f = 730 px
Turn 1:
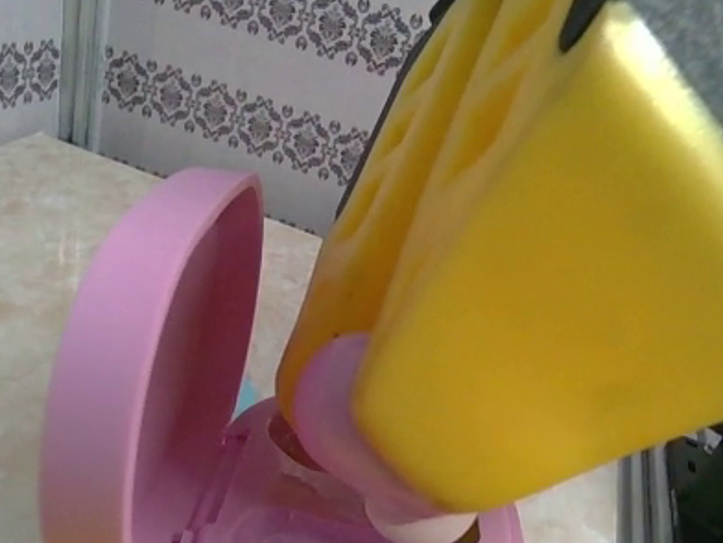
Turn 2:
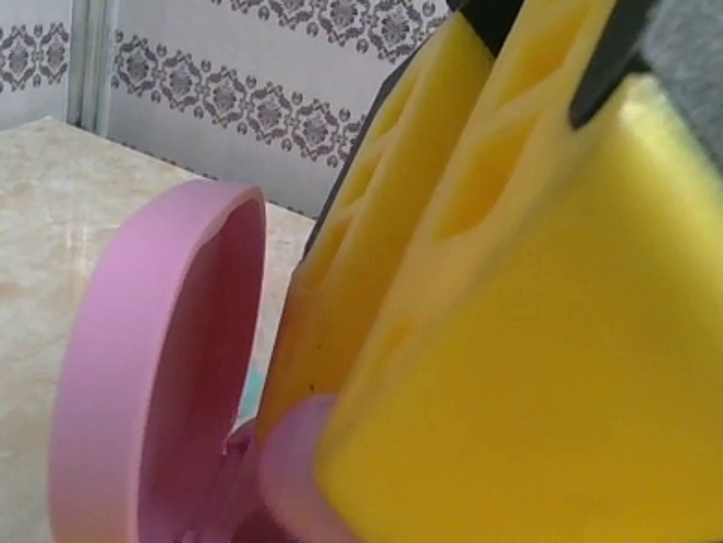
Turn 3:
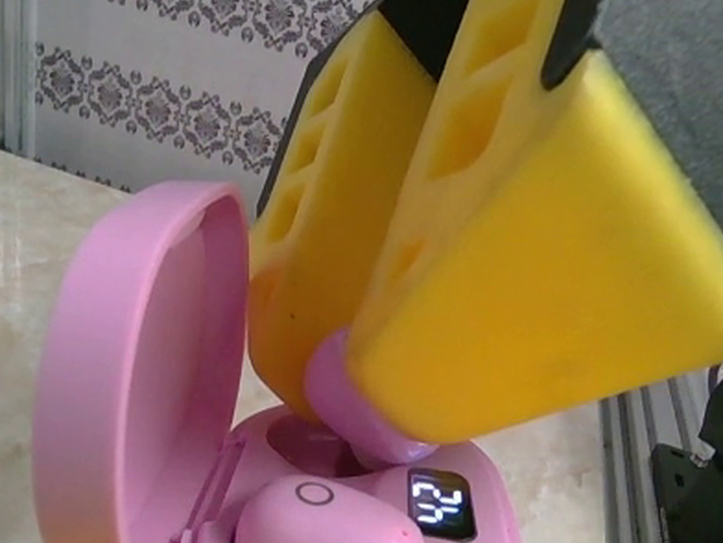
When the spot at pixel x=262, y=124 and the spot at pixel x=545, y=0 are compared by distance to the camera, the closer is the spot at pixel x=545, y=0.
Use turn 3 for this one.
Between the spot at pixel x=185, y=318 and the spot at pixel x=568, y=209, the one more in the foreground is the spot at pixel x=568, y=209.
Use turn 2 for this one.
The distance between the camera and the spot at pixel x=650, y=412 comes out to 0.048 metres.
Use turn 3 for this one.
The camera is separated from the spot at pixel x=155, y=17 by 0.780 metres.
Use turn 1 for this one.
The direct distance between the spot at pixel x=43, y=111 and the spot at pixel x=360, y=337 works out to 0.921 metres.
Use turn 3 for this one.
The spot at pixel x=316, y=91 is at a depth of 0.129 metres.
